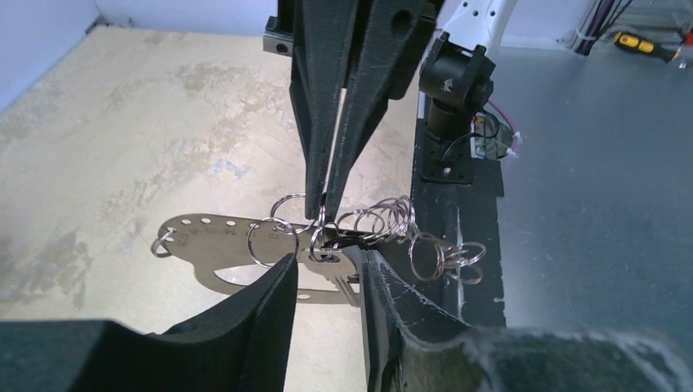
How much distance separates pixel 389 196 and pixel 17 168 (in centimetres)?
56.2

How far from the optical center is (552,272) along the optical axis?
0.409m

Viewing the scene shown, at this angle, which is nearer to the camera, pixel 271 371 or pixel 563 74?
pixel 271 371

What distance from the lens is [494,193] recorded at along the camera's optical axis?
475mm

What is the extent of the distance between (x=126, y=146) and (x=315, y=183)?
1.768 ft

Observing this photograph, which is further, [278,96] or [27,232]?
[278,96]

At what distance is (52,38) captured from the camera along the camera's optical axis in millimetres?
705

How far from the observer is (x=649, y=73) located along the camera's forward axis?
24.39 inches

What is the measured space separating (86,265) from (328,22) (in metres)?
0.468

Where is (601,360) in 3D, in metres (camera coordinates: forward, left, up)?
(0.032, -0.023, -0.015)

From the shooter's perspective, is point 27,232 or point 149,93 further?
point 149,93

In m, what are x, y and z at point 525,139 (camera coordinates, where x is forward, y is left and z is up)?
(0.533, -0.265, 0.092)

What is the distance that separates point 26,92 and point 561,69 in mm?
975

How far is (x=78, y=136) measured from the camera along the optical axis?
56.3cm

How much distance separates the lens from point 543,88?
1.974 feet

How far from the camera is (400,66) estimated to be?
167mm

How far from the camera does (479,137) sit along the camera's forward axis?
20.80 inches
